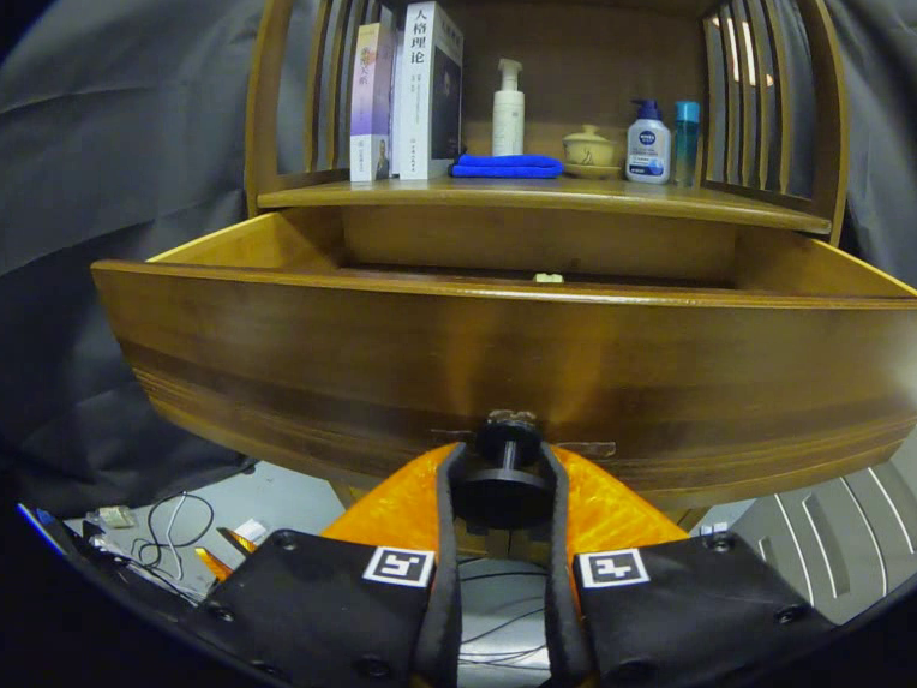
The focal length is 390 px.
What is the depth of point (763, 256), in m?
0.340
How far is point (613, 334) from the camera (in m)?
0.116
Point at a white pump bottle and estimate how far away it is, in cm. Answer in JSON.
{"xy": [508, 112], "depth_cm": 47.8}
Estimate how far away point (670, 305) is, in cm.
11.1
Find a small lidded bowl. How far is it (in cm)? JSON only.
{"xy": [589, 149], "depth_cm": 47.2}
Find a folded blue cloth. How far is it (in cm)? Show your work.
Location: (508, 166)
Edges: (451, 167), (563, 167)
Apparent size = 563 - 451 = 112 px
Physical size ≈ 13.4 cm
Distance = focal length × physical size / apparent size = 390 × 13.4 / 112 = 46.7 cm
